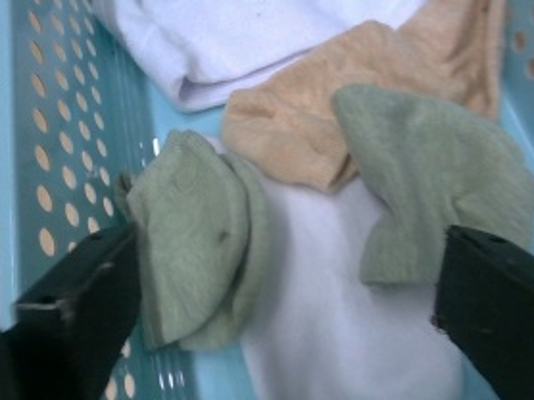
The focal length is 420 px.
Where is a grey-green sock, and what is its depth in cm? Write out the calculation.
Pixel: (435, 156)
Edges: (371, 187), (521, 162)
Apparent size = √((521 − 371)² + (187 − 162)²) = 152 px
Physical size ≈ 5.3 cm
Distance from the camera = focal length × physical size ÷ apparent size = 420 × 5.3 ÷ 152 = 14.6 cm
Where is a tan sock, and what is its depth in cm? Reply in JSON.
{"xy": [435, 58], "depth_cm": 19.5}
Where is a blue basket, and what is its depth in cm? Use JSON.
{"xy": [87, 116], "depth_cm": 18.4}
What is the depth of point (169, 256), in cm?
16.5
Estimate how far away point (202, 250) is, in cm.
15.7
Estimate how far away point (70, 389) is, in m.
0.068
